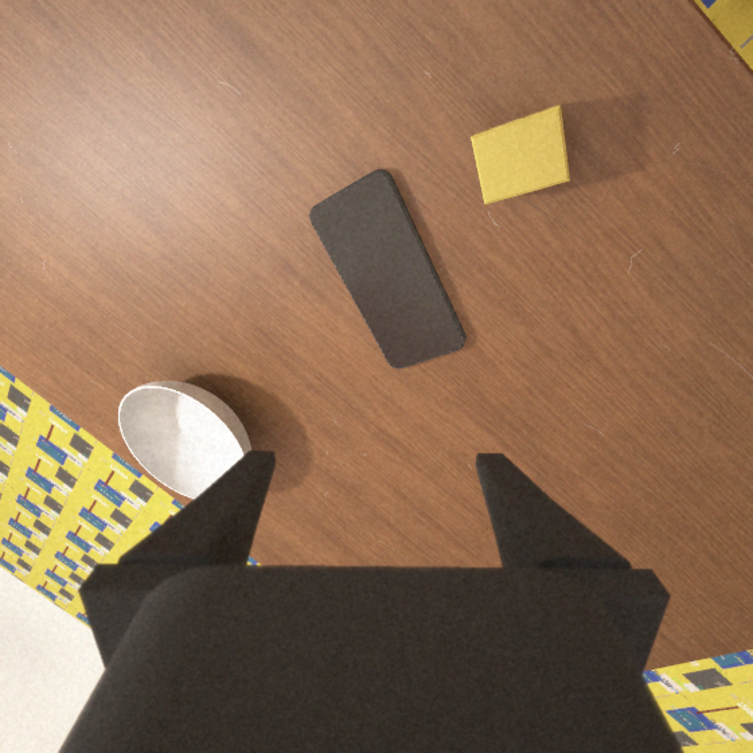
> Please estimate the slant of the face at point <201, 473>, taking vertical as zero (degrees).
41
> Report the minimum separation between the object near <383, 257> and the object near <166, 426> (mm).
167
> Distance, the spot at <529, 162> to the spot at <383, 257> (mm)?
119
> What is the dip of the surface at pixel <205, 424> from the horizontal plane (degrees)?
0
